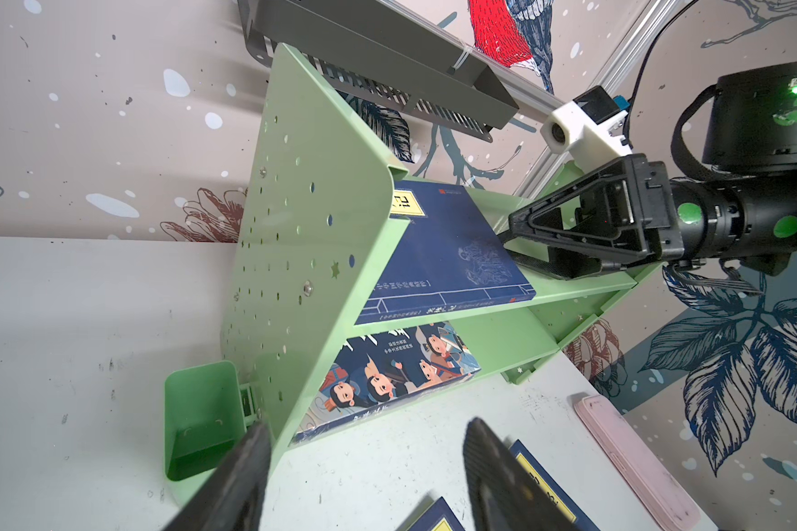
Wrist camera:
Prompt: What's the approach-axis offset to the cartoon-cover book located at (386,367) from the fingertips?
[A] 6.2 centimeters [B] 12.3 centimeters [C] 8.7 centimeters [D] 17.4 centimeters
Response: D

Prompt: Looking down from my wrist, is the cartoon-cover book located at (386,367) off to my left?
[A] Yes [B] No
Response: B

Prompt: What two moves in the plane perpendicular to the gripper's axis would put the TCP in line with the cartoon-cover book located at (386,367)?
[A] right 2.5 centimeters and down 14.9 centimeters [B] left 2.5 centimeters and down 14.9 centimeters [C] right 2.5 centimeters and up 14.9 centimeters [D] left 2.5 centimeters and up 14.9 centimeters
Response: A

